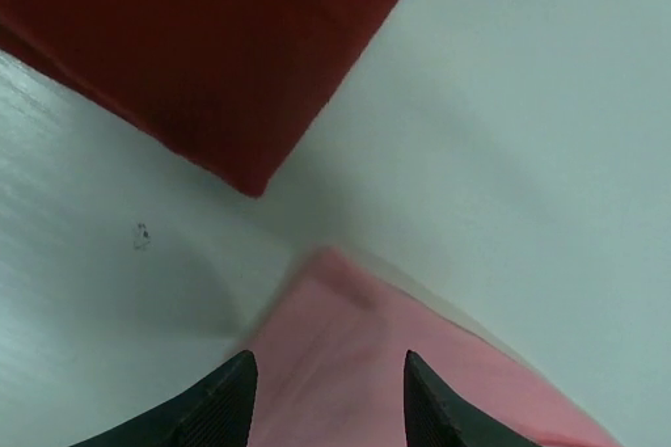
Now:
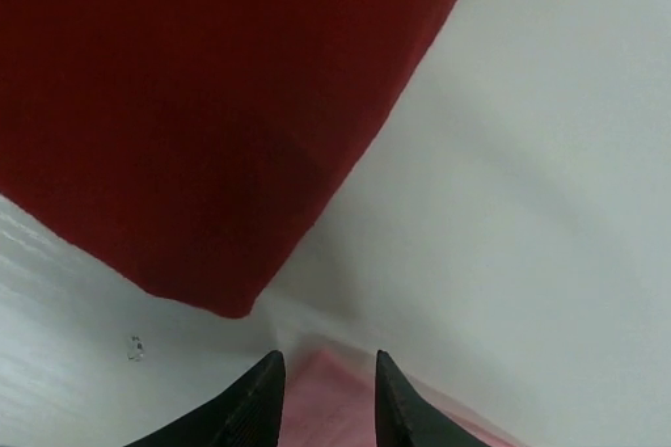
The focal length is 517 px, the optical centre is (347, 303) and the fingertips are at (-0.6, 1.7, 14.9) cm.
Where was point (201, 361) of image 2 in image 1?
[211, 247]
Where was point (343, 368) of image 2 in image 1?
[350, 266]
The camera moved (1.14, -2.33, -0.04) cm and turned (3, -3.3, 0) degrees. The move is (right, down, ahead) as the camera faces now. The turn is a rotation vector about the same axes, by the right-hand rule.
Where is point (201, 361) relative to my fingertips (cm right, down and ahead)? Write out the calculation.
Match in image 1: (211, 247)
Lens distortion: small
With the camera's turn undone = (211, 247) rotated by (-3, 3.3, 0) degrees = (243, 275)
Shift in y = 275 - 361 = -86 px
Pixels from centre = 275 - 303 = -28 px
Depth = (focal length * move down - pixels from centre * move ahead) / shift = (517 * (-2.33) - (-28) * (-0.04)) / (-86) = (-1204.61 - 1.12) / (-86) = -1205.73 / (-86) = 14.0 cm
Right of the camera = (x - centre x) * depth / focal length = (201 - 347) * 14.0 / 517 = -4.0 cm
Down from the camera = (y - centre y) * depth / focal length = (361 - 303) * 14.0 / 517 = 1.6 cm
Offset = (right, down, depth) - fingertips = (-4.0, 1.6, 14.0) - (-0.6, 1.7, 14.9) = (-3.4, -0.1, -0.9) cm
Would closing now pinch that exact spot? maybe
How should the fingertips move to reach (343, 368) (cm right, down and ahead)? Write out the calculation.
Match in image 1: (350, 266)
Lens distortion: small
With the camera's turn undone = (350, 266) rotated by (-3, 3.3, 0) degrees = (380, 293)
Shift in y = 293 - 368 = -75 px
Pixels from centre = 293 - 303 = -10 px
Depth = (focal length * move down - pixels from centre * move ahead) / shift = (517 * (-2.33) - (-10) * (-0.04)) / (-75) = (-1204.61 - 0.4) / (-75) = -1205.01 / (-75) = 16.1 cm
Right of the camera = (x - centre x) * depth / focal length = (343 - 347) * 16.1 / 517 = -0.1 cm
Down from the camera = (y - centre y) * depth / focal length = (368 - 303) * 16.1 / 517 = 2.0 cm
Offset = (right, down, depth) - fingertips = (-0.1, 2.0, 16.1) - (-0.6, 1.7, 14.9) = (0.5, 0.3, 1.2) cm
Would closing now pinch that exact spot? maybe
